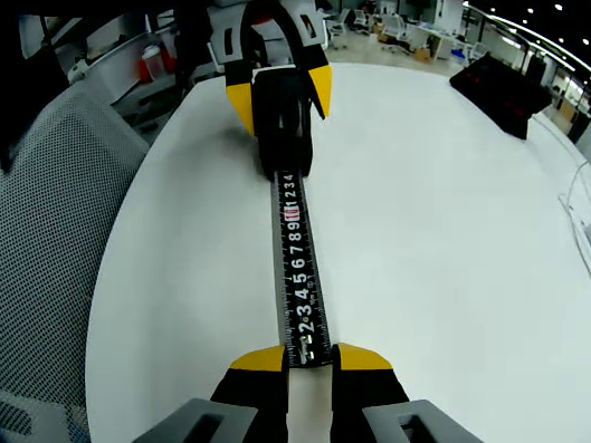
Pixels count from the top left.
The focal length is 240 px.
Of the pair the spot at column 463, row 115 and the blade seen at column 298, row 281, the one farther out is the spot at column 463, row 115.
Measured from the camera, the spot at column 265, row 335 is 13 centimetres away.
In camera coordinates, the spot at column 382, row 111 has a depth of 29 centimetres.
